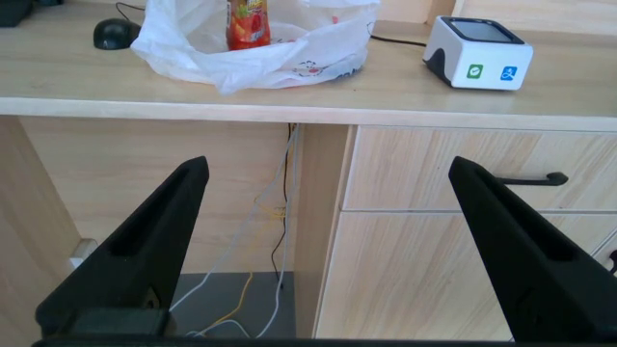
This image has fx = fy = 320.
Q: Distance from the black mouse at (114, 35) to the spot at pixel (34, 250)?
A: 785 mm
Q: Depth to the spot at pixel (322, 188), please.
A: 558 mm
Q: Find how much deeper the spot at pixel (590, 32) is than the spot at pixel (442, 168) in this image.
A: 390 mm
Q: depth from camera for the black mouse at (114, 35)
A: 464 mm
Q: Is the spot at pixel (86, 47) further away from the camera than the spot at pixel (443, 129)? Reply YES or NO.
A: YES
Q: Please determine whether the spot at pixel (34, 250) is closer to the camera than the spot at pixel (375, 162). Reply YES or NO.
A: NO
